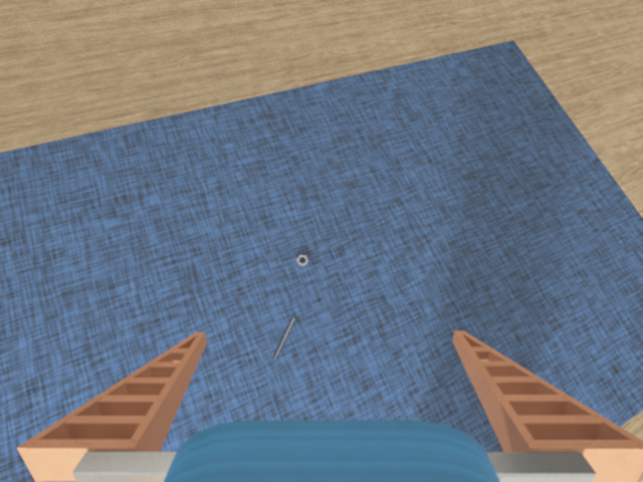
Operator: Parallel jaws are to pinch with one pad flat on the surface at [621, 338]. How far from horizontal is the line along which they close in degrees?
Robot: approx. 90°
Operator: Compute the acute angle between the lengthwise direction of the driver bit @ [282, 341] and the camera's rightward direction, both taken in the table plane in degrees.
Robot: approx. 66°
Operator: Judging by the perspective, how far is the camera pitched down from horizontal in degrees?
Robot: approx. 69°
